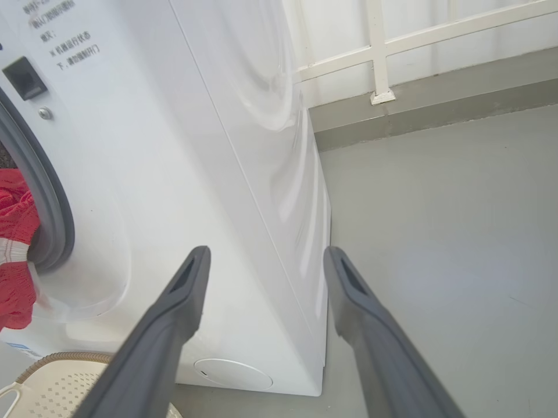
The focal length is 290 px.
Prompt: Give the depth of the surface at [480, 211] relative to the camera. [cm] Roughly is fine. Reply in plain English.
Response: Looking through the camera, the surface at [480, 211] is about 56 cm away.

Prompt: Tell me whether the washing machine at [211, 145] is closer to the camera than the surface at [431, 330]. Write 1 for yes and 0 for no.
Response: 1

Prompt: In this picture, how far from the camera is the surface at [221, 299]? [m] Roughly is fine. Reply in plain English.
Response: The surface at [221, 299] sits 0.24 m from the camera.

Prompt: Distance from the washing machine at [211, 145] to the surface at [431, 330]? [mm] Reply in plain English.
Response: The washing machine at [211, 145] lies at a distance from the surface at [431, 330] of about 406 mm.

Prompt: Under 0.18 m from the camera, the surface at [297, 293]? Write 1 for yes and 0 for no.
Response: 0

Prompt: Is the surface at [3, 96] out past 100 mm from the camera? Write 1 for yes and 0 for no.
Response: 1

